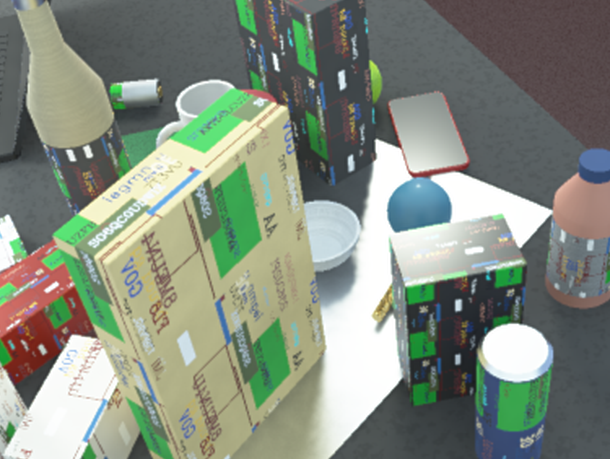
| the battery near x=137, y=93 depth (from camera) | 114 centimetres |
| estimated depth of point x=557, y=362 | 80 centimetres |
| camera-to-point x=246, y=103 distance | 66 centimetres |
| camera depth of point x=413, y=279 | 68 centimetres |
